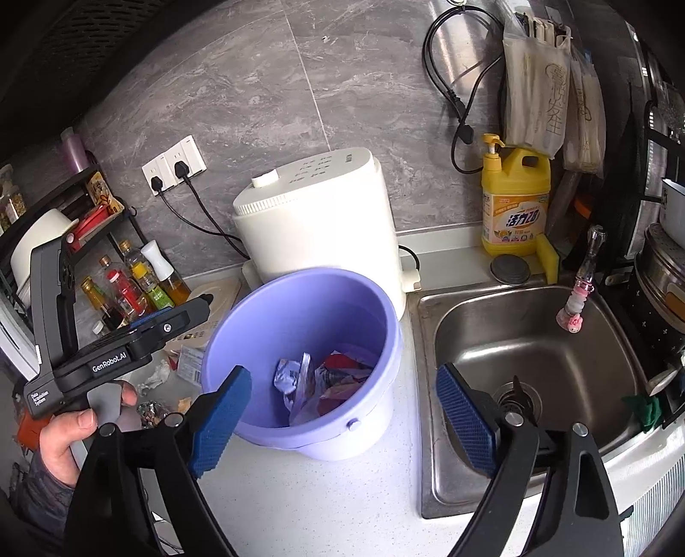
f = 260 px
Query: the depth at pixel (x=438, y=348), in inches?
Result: 15 inches.
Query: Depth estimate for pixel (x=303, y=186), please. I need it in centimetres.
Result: 26 centimetres.
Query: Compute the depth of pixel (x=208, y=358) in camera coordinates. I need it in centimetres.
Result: 23 centimetres.
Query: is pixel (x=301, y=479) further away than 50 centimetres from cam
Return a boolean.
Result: False
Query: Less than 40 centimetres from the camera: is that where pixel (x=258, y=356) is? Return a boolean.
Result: True
